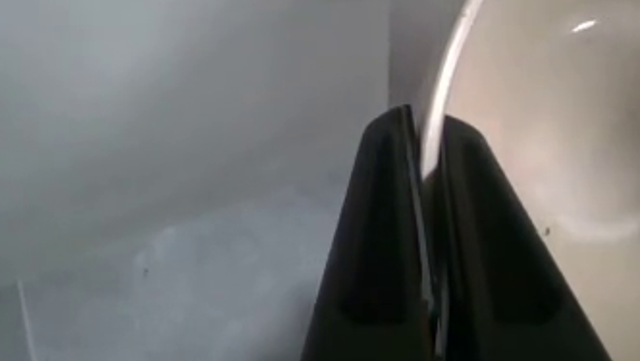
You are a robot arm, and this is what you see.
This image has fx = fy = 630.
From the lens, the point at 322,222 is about 70.2 cm away.
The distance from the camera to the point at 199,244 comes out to 69.9 cm.
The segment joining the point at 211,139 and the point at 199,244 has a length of 28.7 cm.
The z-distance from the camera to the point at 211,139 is 43.4 cm.
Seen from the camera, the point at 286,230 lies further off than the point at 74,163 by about 31.0 cm.
